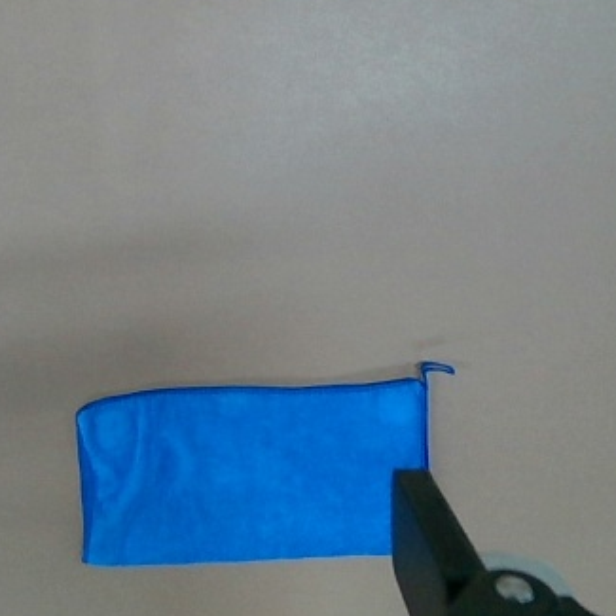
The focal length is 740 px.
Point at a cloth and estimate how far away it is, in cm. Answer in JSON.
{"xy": [196, 474], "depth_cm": 61.6}
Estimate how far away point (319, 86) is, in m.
0.57
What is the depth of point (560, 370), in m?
0.59
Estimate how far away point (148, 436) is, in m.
0.61
